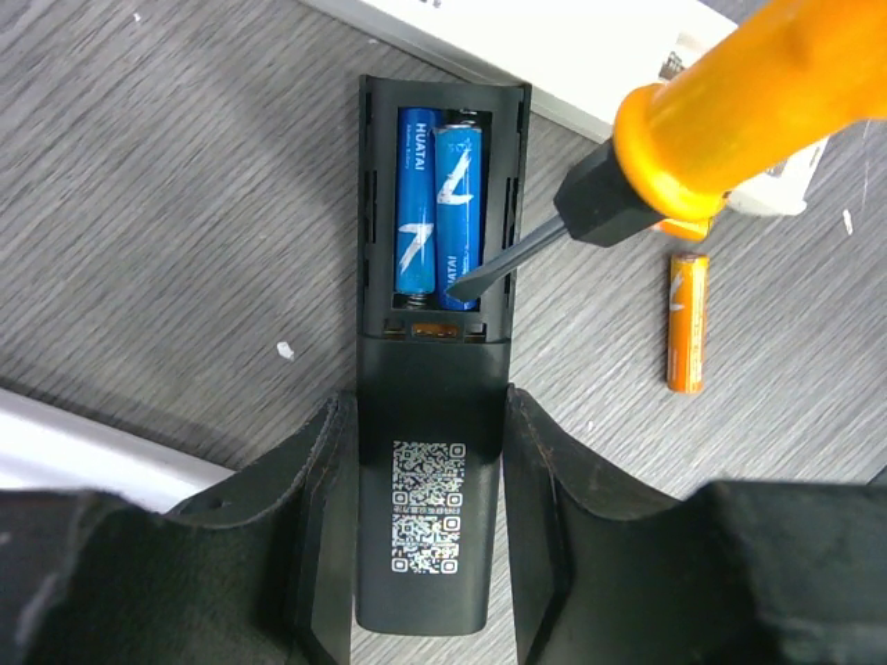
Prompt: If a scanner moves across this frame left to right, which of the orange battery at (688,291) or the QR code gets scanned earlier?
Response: the QR code

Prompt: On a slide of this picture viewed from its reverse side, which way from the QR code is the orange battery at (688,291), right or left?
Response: left

